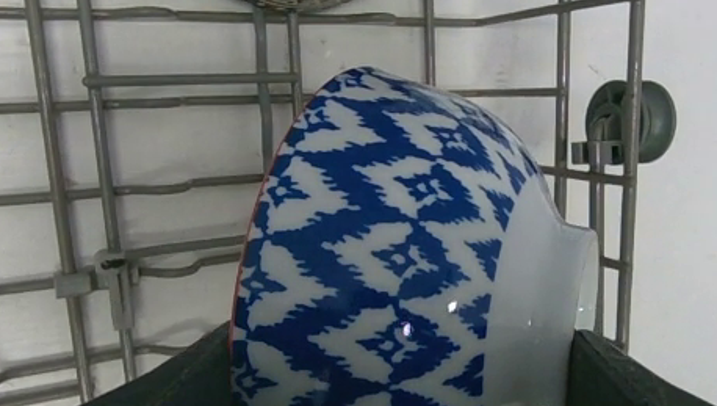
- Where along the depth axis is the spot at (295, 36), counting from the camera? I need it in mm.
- 257 mm.
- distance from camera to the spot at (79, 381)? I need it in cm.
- 24.2 cm.
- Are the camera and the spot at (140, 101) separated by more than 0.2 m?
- Yes.
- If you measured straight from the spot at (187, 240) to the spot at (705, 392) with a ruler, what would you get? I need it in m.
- 0.319 m.
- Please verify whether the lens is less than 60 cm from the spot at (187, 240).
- Yes.
